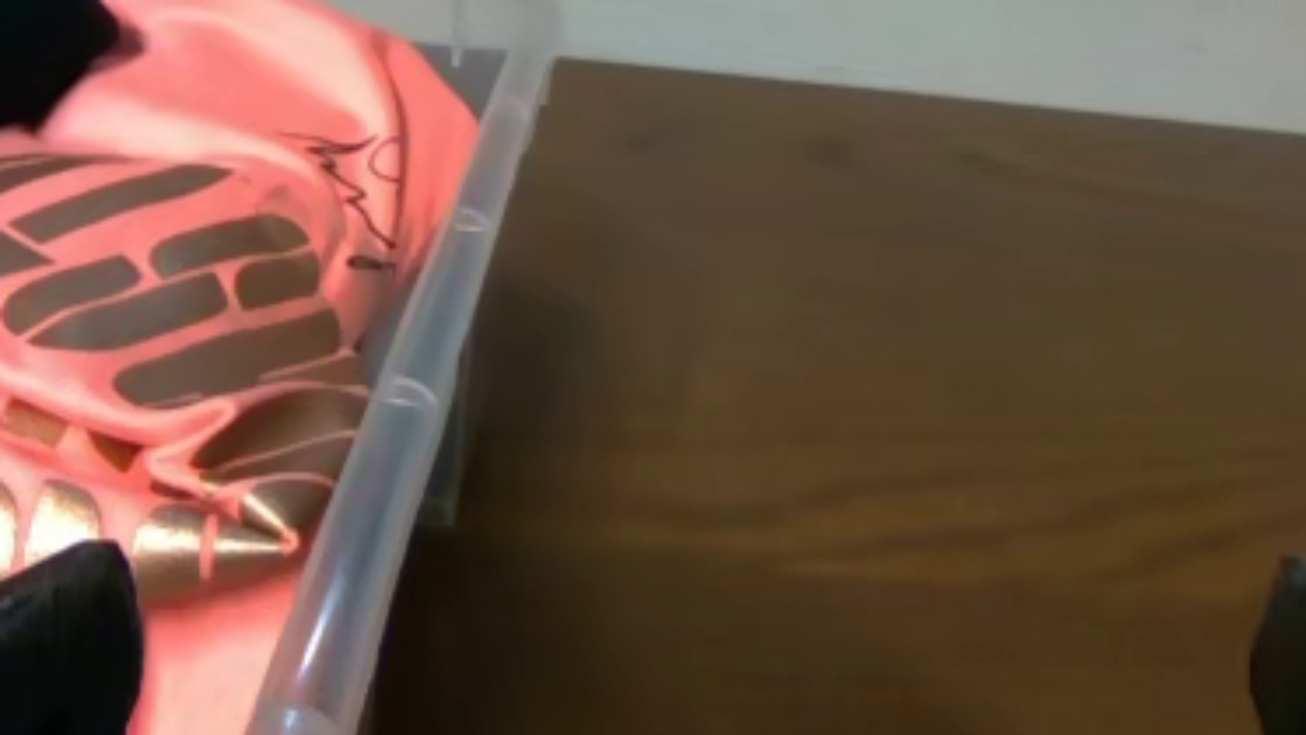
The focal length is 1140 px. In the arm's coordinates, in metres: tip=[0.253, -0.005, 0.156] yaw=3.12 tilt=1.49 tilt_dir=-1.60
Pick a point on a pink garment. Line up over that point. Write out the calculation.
Pink garment: pixel (8, 358)
Spot straight below the gripper: below the image
Offset right in the image ≈ -0.096 m
Offset up in the image ≈ 0.064 m
Image right, in the arm's axes = (cos(yaw), sin(yaw)) = (cos(3.12), sin(3.12)) = (-1.000, 0.022)
Image up, in the arm's axes = (-sin(yaw), cos(yaw)) = (-0.022, -1.000)
Move = offset right × image right + offset up × image up = -0.096 × (-1.000, 0.022) + 0.064 × (-0.022, -1.000) = (0.095, -0.066) m
Goal = tip + move = (0.253, -0.005) + (0.095, -0.066) = (0.348, -0.071) m
Length of the move = √(0.095² + (-0.066)²) = 0.116 m
Already lined up (within 0.02 m)? 0.116 ≥ 0.02, so no
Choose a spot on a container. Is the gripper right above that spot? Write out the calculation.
Container: pixel (474, 19)
Spot straight below the gripper: below the image
Offset right in the image ≈ -0.063 m
Offset up in the image ≈ 0.250 m
Image right, in the arm's axes = (cos(yaw), sin(yaw)) = (cos(3.12), sin(3.12)) = (-1.000, 0.022)
Image up, in the arm's axes = (-sin(yaw), cos(yaw)) = (-0.022, -1.000)
Move = offset right × image right + offset up × image up = -0.063 × (-1.000, 0.022) + 0.250 × (-0.022, -1.000) = (0.058, -0.251) m
Goal = tip + move = (0.253, -0.005) + (0.058, -0.251) = (0.311, -0.256) m
Length of the move = √(0.058² + (-0.251)²) = 0.258 m
Lined up (within 0.02 m)? 0.258 ≥ 0.02, so no
